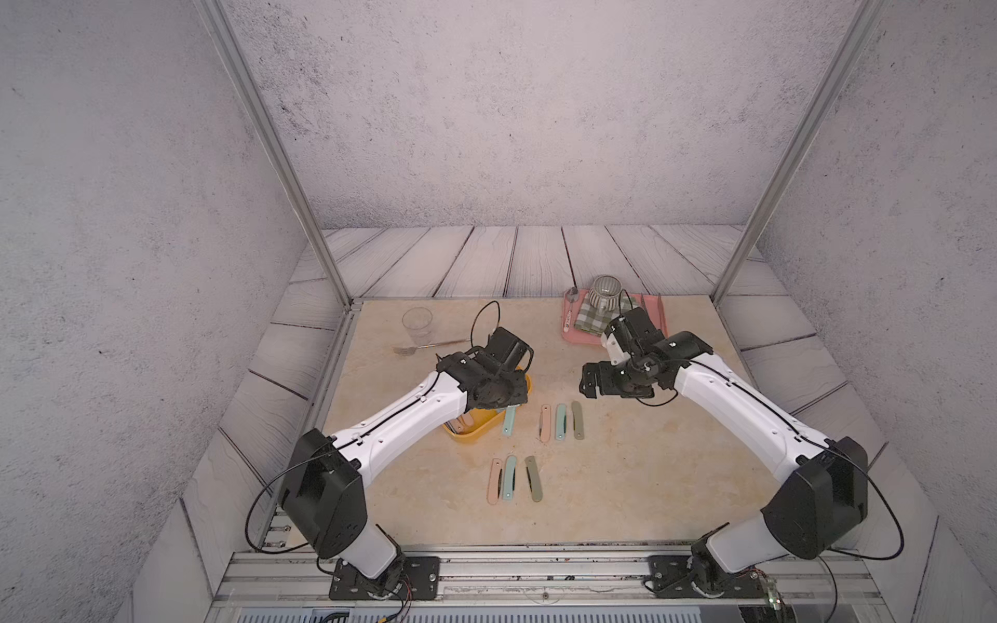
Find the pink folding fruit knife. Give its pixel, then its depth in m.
(544, 427), 0.951 m
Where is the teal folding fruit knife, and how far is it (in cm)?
(510, 462), 89.0 cm
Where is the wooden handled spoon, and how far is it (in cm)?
(407, 351), 109.9 cm
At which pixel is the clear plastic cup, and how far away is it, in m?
(418, 320), 1.125 m
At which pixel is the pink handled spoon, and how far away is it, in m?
(572, 293), 1.231 m
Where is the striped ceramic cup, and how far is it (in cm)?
(606, 291), 122.1 cm
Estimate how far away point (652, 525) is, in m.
0.810
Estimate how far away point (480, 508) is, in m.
0.832
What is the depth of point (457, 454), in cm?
91.1
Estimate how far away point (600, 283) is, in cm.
120.5
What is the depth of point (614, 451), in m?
0.913
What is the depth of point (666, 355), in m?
0.571
